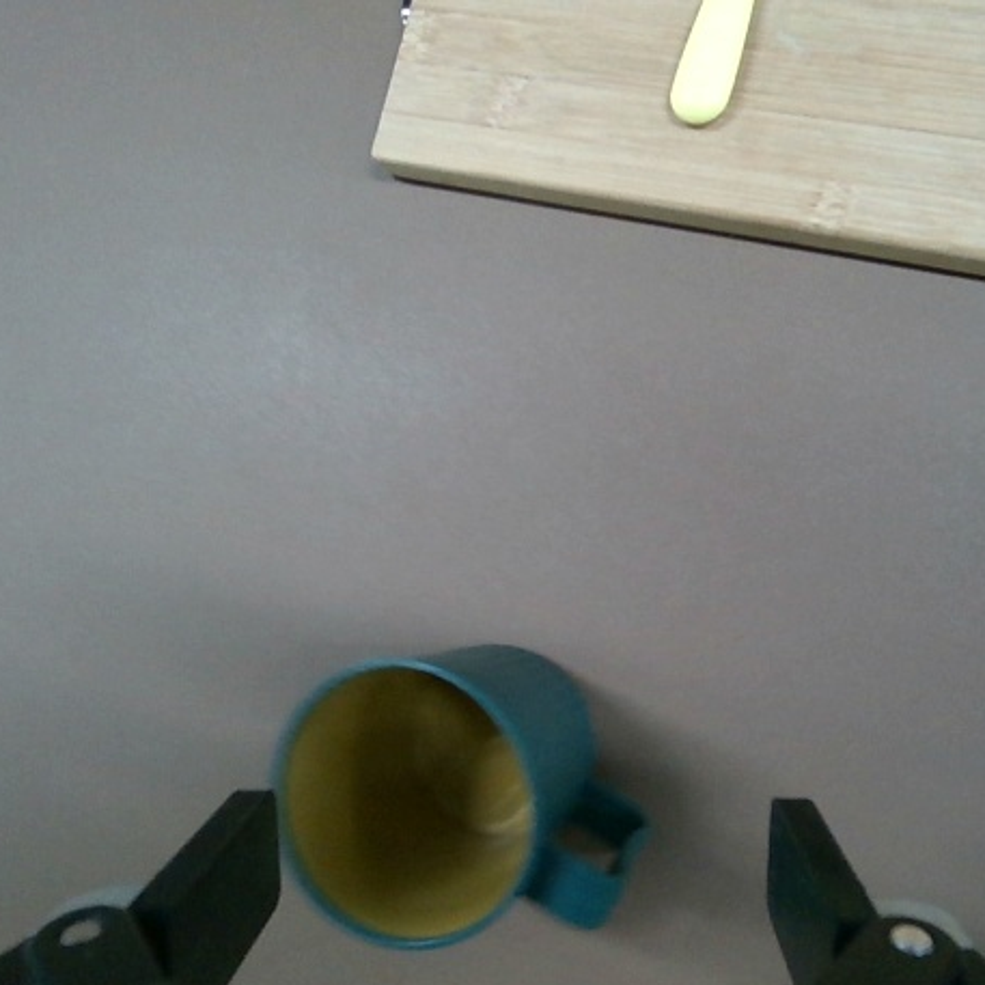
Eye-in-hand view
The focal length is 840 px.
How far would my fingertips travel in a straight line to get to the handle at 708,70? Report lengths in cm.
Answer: 27.7
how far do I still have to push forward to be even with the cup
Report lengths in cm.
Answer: 15.4
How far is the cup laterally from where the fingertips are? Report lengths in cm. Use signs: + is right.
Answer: -4.6
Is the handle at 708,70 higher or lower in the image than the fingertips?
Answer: higher
